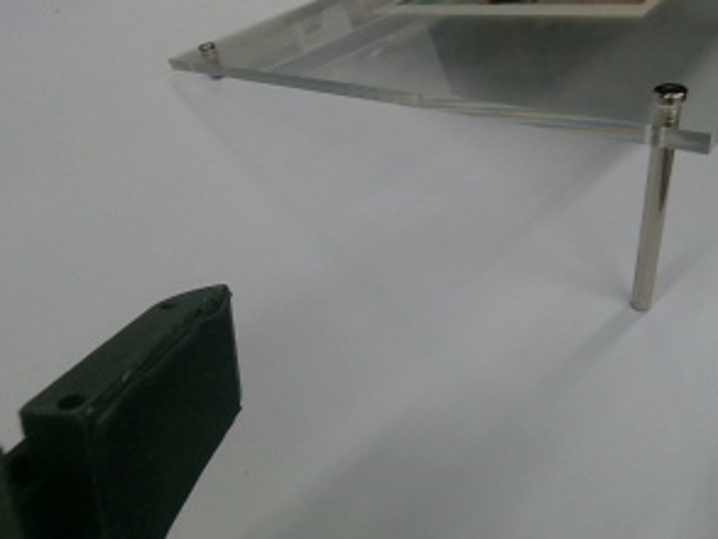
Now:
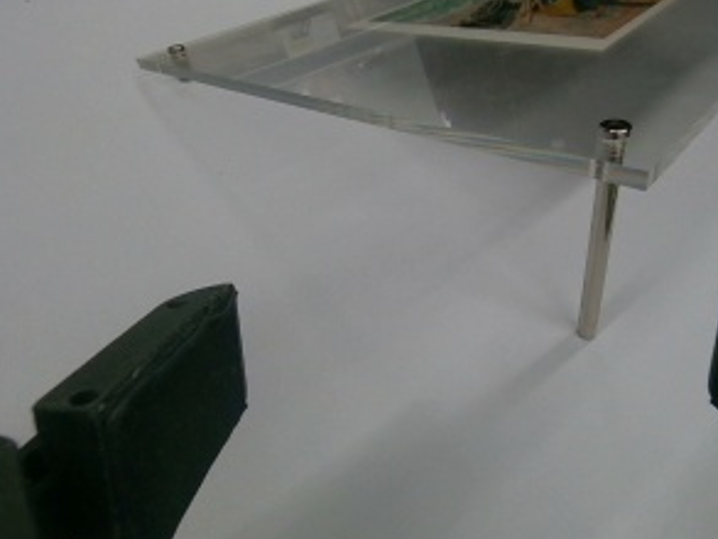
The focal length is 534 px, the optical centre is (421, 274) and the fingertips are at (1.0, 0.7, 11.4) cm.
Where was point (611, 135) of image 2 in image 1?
[666, 101]
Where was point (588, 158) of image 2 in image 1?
[643, 125]
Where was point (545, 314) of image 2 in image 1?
[597, 288]
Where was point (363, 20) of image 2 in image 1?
[389, 4]
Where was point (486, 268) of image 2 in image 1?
[534, 245]
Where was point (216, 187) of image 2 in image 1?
[258, 180]
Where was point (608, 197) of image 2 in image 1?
[663, 163]
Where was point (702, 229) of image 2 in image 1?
out of view
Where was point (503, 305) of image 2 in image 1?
[554, 281]
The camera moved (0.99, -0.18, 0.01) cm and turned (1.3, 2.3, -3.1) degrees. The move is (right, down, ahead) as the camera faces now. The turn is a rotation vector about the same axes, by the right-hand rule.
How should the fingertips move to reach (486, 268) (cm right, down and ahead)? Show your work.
In image 1: (534, 245)
Lens distortion: small
Without the rotation = (534, 245) rotated by (-1.3, -2.3, 3.1) degrees = (513, 263)
Shift in x = 513 - 486 = 27 px
Pixels from centre = 513 - 421 = 92 px
Depth = (focal length × move right - pixels from centre × move ahead) / shift = (534 × 0.99 - 92 × 0.01) / 27 = (528.66 - 0.92) / 27 = 527.74 / 27 = 19.5 cm
Right of the camera = (x - centre x) × depth / focal length = (486 - 421) × 19.5 / 534 = 2.4 cm
Down from the camera = (y - centre y) × depth / focal length = (268 - 274) × 19.5 / 534 = -0.2 cm
From the fingertips = (right, down, depth) - fingertips = (2.4, -0.2, 19.5) - (1.0, 0.7, 11.4) = (1.4, -0.9, 8.1) cm
Would closing now pinch that exact spot? no
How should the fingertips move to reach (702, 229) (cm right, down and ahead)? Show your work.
In image 1: out of view, so can't triangulate
Depth by eye ≈ 21.0 cm
Right of the camera = (x - centre x) × depth / focal length = (702 - 421) × 21.0 / 534 = 11.1 cm
Down from the camera = (y - centre y) × depth / focal length = (229 - 274) × 21.0 / 534 = -1.8 cm
From the fingertips = (right, down, depth) - fingertips = (11.1, -1.8, 21.0) - (1.0, 0.7, 11.4) = (10.1, -2.5, 9.6) cm
Would closing now pinch that exact spot? no
